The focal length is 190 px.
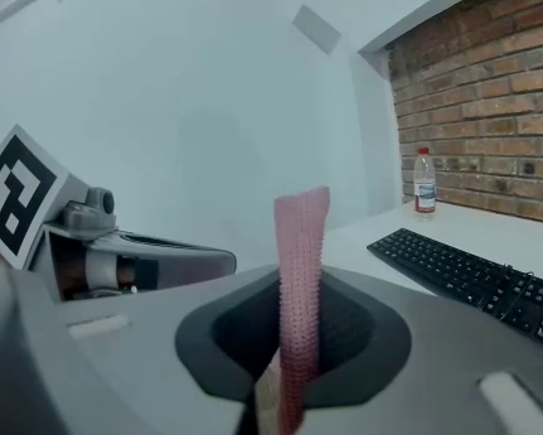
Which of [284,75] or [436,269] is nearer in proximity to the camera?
[436,269]

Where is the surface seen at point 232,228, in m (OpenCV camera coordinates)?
(-0.158, 0.047, 0.786)

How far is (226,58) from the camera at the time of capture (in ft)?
1.940

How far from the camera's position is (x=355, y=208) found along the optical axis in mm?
809

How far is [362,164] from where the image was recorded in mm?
690

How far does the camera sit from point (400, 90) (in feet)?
1.835

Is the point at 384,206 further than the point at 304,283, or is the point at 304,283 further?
the point at 384,206

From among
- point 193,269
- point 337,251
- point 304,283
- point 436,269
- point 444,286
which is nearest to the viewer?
point 304,283

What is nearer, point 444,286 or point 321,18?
point 444,286

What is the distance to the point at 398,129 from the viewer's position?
2.120ft

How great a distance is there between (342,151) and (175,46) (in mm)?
847

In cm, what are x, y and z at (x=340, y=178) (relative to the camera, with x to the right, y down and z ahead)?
(31.0, -16.9, 80.0)

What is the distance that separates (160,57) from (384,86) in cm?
96.2

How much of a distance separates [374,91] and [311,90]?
27.7cm

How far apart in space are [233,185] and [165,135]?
327mm

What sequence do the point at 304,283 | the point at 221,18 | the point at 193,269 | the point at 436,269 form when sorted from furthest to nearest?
1. the point at 221,18
2. the point at 436,269
3. the point at 193,269
4. the point at 304,283

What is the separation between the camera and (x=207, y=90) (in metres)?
0.621

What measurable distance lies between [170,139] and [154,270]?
70.0 cm

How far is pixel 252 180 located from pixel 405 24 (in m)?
0.816

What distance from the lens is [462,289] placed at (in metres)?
0.208

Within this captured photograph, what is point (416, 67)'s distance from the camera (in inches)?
17.37

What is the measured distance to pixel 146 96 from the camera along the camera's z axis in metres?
0.589

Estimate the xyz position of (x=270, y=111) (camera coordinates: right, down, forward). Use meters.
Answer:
(-0.015, -0.417, 0.680)
